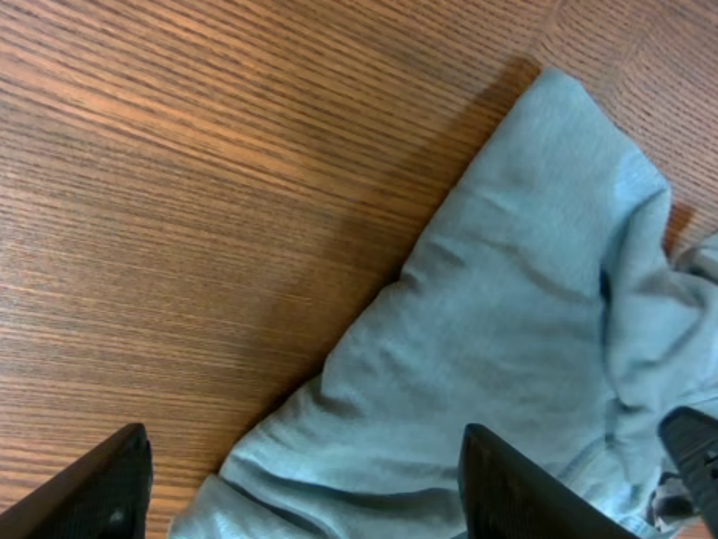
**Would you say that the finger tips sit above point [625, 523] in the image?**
Yep.

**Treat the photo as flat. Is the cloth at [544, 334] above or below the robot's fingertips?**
Above.

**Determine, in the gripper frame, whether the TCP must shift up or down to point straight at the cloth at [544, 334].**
Down.

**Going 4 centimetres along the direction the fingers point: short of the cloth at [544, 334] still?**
Yep.

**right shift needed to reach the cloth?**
Yep.

